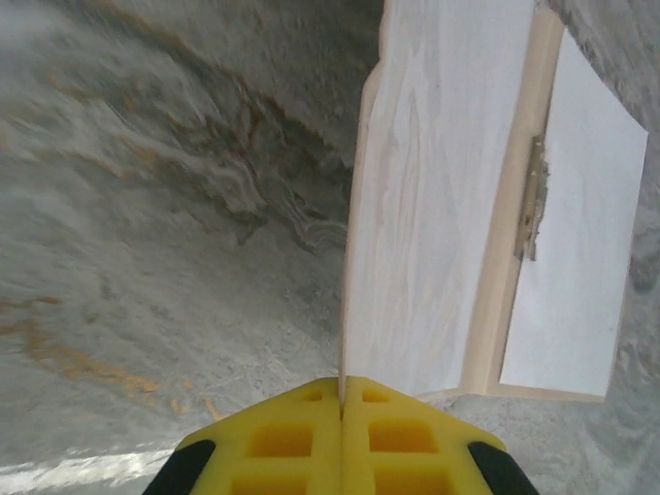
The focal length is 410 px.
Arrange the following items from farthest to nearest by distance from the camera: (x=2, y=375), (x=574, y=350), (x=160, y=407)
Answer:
(x=574, y=350) > (x=160, y=407) > (x=2, y=375)

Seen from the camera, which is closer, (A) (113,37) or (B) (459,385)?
(A) (113,37)

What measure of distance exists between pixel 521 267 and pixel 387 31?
20.1 centimetres

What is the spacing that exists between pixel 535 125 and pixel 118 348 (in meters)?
0.323

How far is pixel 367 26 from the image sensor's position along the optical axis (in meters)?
0.216

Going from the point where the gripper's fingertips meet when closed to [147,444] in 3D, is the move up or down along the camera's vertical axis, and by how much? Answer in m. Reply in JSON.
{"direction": "down", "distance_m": 0.043}

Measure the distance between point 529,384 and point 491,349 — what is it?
7.2 centimetres

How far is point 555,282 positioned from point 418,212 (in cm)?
18.9

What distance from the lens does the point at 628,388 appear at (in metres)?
0.467

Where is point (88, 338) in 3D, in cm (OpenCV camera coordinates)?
(-8.9, 3.3, 14.5)

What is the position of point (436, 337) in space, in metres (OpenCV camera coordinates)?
(0.063, 0.056, 0.252)

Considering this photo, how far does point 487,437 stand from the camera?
0.208ft

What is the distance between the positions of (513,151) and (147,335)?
0.891 feet

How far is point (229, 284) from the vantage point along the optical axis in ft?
0.575

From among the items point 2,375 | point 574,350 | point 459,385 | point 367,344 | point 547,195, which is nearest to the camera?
point 2,375

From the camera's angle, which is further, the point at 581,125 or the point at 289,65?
the point at 581,125

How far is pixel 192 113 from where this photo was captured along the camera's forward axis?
0.163m

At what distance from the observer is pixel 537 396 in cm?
34.0

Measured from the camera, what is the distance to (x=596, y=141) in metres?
0.389

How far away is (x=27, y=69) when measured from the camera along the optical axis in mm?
131

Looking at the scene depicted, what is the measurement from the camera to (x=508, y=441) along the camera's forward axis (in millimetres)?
317

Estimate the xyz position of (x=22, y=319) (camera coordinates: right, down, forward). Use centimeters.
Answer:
(-10.4, 2.4, 13.3)

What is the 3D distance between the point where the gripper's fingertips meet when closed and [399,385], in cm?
14.8

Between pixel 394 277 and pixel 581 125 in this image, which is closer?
pixel 394 277

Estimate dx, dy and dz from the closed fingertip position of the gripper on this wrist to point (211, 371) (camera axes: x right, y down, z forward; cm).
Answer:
(-5.4, 1.8, 7.9)

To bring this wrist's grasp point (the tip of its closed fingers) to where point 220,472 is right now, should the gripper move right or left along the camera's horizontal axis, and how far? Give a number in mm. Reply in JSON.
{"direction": "left", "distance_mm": 17}

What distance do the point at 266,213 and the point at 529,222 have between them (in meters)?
0.228
